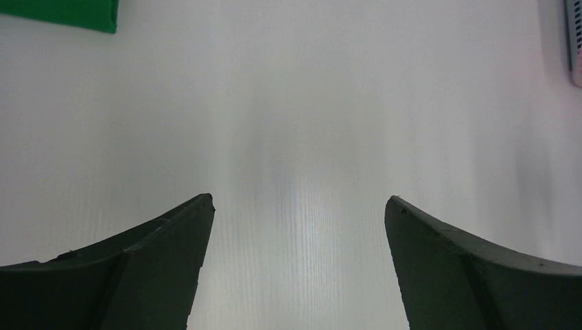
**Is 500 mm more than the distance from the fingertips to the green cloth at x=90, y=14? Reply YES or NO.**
YES.

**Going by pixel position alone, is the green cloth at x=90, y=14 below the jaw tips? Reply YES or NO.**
NO.

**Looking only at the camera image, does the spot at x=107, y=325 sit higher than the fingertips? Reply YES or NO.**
NO.

